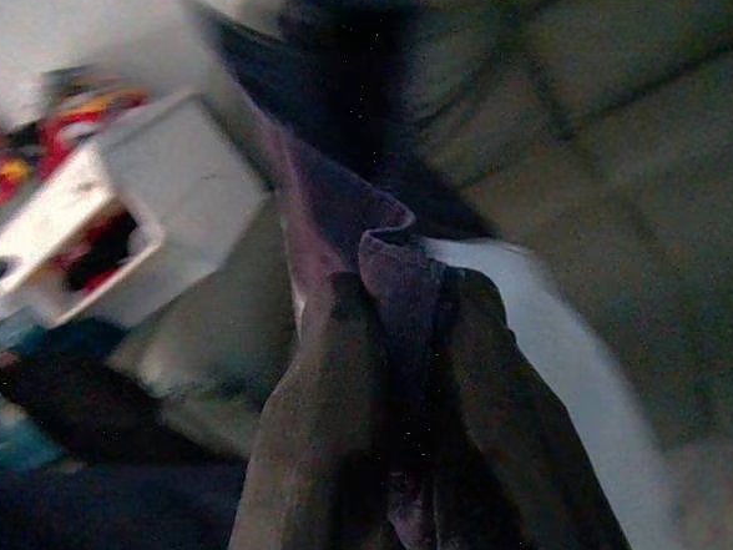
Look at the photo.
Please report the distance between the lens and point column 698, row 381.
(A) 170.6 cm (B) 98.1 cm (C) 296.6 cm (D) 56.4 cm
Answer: (D)
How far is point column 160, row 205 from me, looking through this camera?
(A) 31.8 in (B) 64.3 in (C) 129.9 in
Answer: (A)
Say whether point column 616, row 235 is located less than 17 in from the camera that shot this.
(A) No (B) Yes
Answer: (A)
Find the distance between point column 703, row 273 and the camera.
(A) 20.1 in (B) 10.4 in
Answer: (A)
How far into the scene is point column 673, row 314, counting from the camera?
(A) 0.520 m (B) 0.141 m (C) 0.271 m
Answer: (A)
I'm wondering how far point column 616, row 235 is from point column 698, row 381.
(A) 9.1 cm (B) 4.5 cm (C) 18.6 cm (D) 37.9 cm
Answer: (C)
